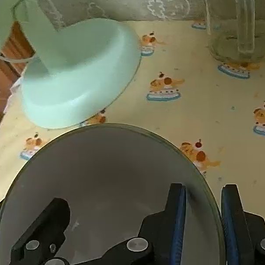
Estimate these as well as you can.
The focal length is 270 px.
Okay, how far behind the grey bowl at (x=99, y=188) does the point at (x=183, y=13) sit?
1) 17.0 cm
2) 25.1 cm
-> 1
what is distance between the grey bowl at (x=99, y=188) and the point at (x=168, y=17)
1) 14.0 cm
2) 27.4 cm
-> 2
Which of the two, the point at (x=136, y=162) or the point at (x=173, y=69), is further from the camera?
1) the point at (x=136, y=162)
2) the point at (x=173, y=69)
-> 2
